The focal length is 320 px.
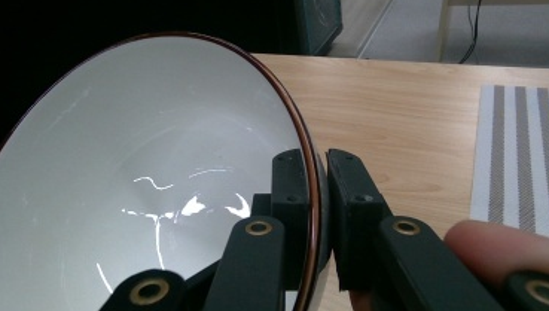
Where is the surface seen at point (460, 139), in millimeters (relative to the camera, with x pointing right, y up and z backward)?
(208, 18, -351)

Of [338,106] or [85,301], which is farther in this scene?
[338,106]

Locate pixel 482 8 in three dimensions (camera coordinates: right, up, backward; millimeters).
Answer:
(1370, 969, -2058)

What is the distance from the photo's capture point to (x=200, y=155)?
171 millimetres

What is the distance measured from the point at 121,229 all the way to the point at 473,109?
39.6cm

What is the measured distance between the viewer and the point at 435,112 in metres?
0.39

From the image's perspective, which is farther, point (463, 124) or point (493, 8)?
point (493, 8)

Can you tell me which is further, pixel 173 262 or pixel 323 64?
pixel 323 64

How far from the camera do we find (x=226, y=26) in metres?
1.33

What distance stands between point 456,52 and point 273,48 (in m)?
0.96

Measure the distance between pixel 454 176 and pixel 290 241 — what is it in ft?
0.98

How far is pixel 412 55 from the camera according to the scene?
5.828ft

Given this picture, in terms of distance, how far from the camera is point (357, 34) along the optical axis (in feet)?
6.96

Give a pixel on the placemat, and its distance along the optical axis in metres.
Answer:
(537,156), 0.311 metres

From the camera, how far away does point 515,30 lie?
1.77 meters

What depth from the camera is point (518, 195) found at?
0.930 feet

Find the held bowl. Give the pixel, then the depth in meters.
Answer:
(121,188), 0.176 meters

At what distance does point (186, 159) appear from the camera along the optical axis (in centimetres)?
17.3

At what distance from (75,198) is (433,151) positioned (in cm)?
32.9
